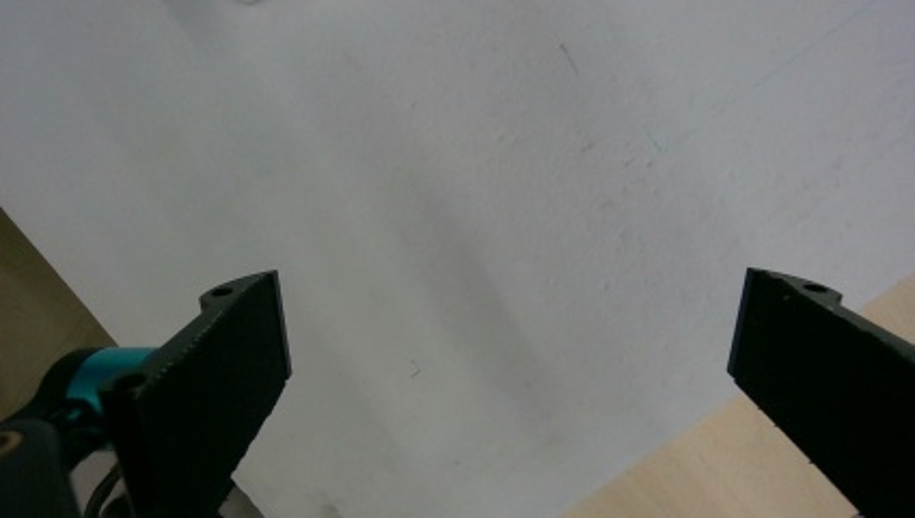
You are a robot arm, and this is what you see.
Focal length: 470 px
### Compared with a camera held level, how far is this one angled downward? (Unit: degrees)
83°.

